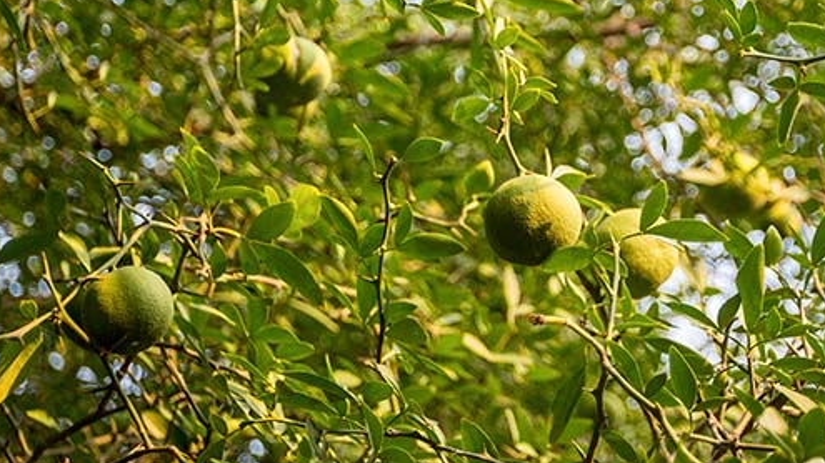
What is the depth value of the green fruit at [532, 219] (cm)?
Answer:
73.9
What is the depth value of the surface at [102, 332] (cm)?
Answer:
72.8
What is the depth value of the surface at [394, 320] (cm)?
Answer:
78.1
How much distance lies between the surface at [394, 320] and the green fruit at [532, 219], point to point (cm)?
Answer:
9.0
